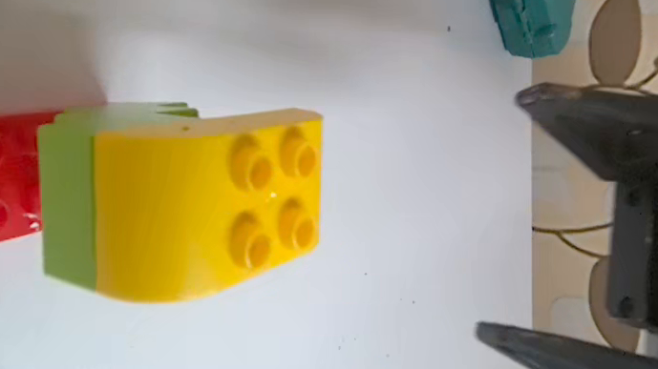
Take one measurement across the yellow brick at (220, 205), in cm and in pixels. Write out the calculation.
Real size ≈ 5.2 cm
Edges: (97, 217), (319, 197)
Size in pixels = √((319 − 97)² + (217 − 197)²) = 223 px
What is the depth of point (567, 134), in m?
0.261
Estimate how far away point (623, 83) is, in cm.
73.2
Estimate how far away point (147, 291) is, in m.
0.128
